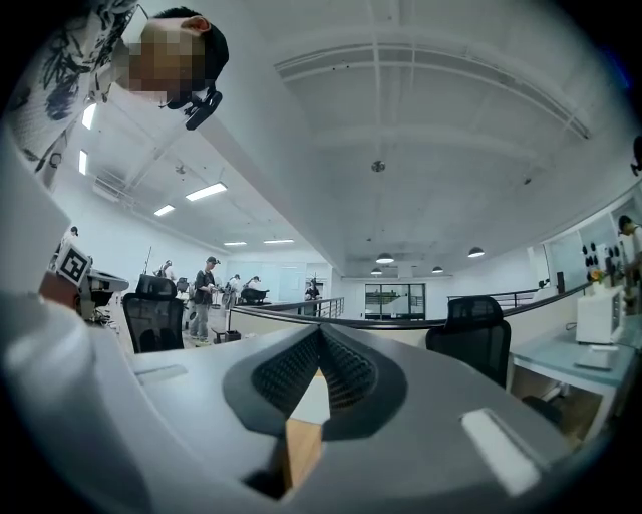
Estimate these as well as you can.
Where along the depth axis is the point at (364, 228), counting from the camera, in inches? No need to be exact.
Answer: 195 in
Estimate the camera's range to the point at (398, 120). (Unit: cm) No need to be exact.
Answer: 172 cm
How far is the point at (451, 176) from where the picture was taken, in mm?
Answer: 2442 mm
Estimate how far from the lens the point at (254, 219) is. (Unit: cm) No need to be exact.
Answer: 504 cm
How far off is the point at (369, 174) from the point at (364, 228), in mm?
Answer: 2306 mm
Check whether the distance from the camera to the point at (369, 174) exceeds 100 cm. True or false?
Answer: true
